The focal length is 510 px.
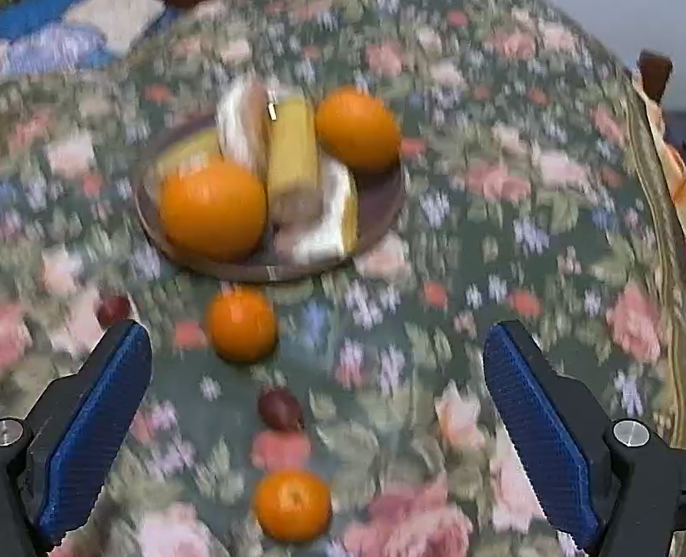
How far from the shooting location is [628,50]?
1.324 meters

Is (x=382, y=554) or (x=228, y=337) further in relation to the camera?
(x=228, y=337)

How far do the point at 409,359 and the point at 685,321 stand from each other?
23.8 cm

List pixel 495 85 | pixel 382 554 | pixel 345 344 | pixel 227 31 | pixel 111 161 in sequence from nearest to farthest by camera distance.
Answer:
pixel 382 554 < pixel 345 344 < pixel 111 161 < pixel 495 85 < pixel 227 31

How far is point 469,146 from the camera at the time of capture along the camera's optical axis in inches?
16.79

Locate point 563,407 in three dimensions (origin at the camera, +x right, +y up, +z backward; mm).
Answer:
(40, -25, -87)

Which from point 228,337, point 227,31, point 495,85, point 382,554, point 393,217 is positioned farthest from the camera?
point 227,31

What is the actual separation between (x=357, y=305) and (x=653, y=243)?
258mm

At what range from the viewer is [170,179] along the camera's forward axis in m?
0.296

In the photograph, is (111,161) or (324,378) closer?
(324,378)

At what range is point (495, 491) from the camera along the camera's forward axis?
25.3 cm

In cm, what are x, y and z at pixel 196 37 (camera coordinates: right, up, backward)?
(-19.1, 31.0, -59.8)

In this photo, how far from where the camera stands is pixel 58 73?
0.490 meters

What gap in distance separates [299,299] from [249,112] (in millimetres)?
142

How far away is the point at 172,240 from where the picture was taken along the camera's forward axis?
0.993 ft

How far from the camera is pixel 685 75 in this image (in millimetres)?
1303

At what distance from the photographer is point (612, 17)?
1.259m

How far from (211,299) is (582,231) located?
0.273m

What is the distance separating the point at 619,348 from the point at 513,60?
37.6 cm

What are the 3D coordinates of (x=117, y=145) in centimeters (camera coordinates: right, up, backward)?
(-18.6, 10.6, -38.6)

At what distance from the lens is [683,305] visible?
35.0cm

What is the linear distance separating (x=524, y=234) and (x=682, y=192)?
0.335 metres
